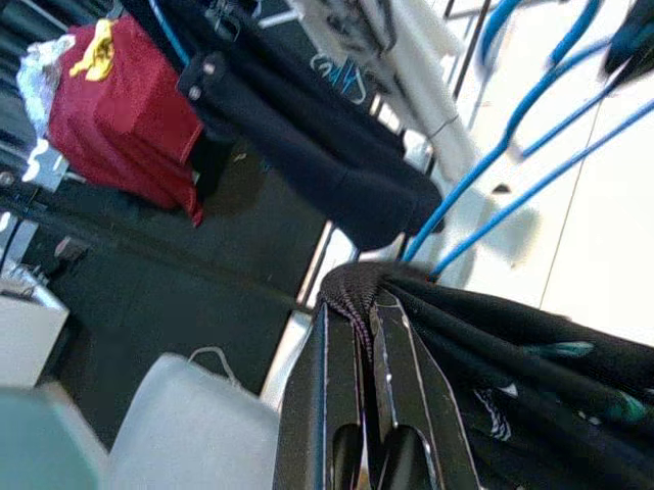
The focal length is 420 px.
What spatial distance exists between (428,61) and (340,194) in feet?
0.862

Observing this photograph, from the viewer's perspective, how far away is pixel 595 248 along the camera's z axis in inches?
32.05

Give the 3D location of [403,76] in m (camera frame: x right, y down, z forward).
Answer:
(0.123, -0.270, 0.673)

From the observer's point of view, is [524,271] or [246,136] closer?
[246,136]

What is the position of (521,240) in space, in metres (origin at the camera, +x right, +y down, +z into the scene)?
(0.424, -0.004, 0.901)

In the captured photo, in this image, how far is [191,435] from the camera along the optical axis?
81.3cm

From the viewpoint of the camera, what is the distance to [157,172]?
5.044 feet

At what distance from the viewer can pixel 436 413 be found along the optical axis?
6.8cm

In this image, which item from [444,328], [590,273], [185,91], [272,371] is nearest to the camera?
[444,328]

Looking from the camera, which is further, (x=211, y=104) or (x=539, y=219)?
(x=539, y=219)

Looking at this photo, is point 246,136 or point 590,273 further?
point 590,273

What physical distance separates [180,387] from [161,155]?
2.986 feet

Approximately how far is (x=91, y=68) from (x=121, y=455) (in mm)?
1240

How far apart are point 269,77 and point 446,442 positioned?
516mm

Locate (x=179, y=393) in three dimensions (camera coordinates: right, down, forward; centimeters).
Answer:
(-31.9, 32.7, 88.9)

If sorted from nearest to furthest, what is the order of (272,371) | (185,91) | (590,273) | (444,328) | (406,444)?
(406,444) → (444,328) → (185,91) → (590,273) → (272,371)

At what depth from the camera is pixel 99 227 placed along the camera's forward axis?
1.596 feet

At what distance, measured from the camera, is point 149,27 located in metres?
0.453

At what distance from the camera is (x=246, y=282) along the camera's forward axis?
62.9 centimetres

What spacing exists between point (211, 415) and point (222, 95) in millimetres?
624

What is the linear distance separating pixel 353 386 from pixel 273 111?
487mm

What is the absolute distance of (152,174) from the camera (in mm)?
1535

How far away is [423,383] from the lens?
0.073 m
